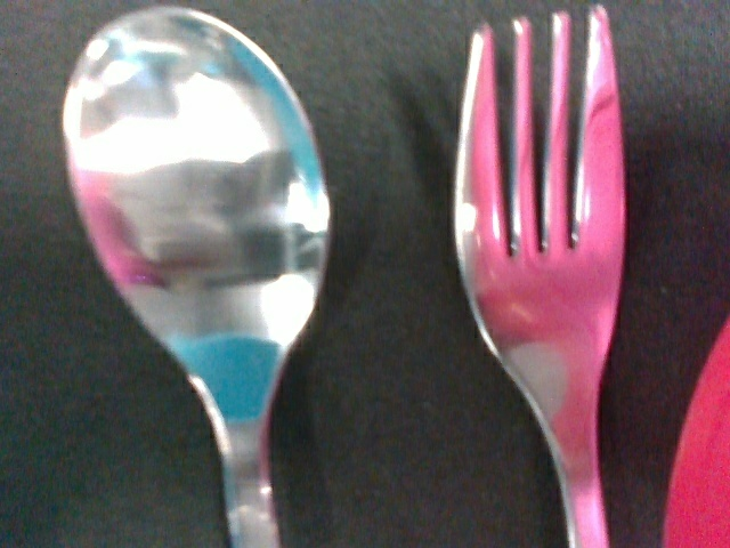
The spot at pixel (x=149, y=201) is 1.5 cm above the work surface.
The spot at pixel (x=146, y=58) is 2.0 cm above the work surface.
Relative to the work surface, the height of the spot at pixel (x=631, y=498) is 0.0 cm.
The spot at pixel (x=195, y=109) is 1.9 cm above the work surface.
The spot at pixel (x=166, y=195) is 1.6 cm above the work surface.
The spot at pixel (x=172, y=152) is 1.8 cm above the work surface.
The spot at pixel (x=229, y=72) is 1.7 cm above the work surface.
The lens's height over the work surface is 12.5 cm.
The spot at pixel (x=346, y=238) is 0.0 cm above the work surface.
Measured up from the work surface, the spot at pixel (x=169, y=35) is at 1.9 cm.
